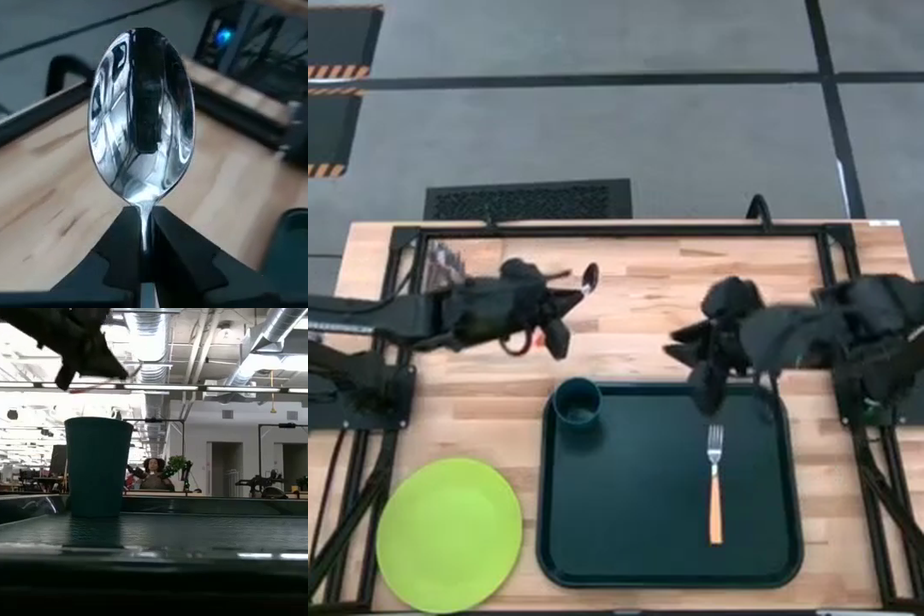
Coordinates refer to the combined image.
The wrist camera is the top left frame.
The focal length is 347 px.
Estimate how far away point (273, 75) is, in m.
2.669
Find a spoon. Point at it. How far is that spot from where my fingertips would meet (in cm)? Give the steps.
Where the fingertips would meet: pixel (145, 223), depth ≈ 11.0 cm
Spoon: pixel (141, 117), depth ≈ 10.7 cm
Ahead = object depth - fingertip depth = 10.7 - 11.0 = -0.3 cm
Right of the fingertips ≈ -0.2 cm
Down from the fingertips ≈ -3.3 cm
Distance = √(ahead² + right² + down²) = √((-0.3)² + (-0.2)² + (-3.3)²) = 3.3 cm
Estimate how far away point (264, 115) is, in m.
0.641
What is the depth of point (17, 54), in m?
2.465
